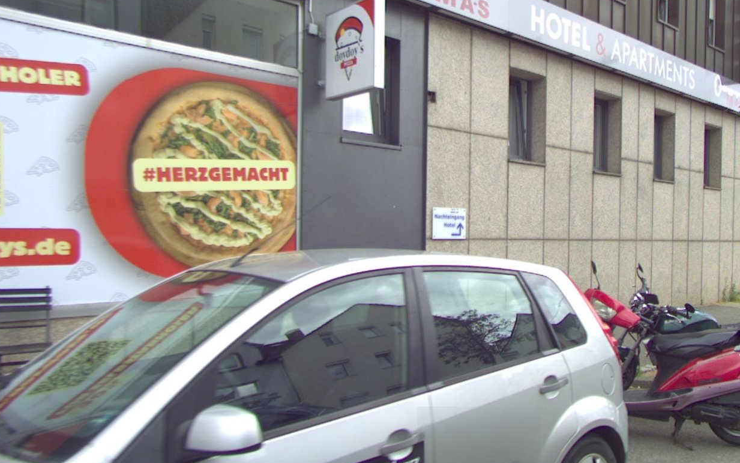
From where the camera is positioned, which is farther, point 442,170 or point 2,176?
point 442,170

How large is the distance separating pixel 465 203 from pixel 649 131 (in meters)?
5.03

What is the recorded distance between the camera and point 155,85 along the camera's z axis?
5804 mm

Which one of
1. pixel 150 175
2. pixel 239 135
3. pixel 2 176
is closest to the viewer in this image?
pixel 2 176

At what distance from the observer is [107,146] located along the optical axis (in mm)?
5559

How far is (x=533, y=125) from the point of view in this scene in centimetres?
925

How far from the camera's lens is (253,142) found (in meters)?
6.36

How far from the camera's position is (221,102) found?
6.17 meters

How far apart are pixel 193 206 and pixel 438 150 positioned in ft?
10.6

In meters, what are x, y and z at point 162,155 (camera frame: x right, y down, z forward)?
(-1.96, -0.69, 5.85)

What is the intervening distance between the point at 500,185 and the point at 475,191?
0.51 metres

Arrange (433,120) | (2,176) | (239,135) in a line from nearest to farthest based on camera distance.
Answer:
1. (2,176)
2. (239,135)
3. (433,120)

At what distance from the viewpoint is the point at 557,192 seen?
9237 mm

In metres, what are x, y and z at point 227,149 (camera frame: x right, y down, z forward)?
(-1.44, -0.80, 6.24)

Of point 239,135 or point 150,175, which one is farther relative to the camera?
point 239,135

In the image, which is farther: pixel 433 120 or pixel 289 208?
pixel 433 120

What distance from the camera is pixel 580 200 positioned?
9.59 metres

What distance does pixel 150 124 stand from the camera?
5.78 metres

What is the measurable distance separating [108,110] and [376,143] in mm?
2946

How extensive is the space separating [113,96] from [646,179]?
9106mm

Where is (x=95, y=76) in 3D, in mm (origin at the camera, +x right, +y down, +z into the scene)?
(-2417, -1319, 5503)

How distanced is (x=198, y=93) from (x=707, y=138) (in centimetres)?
1080

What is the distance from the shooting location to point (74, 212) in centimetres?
543
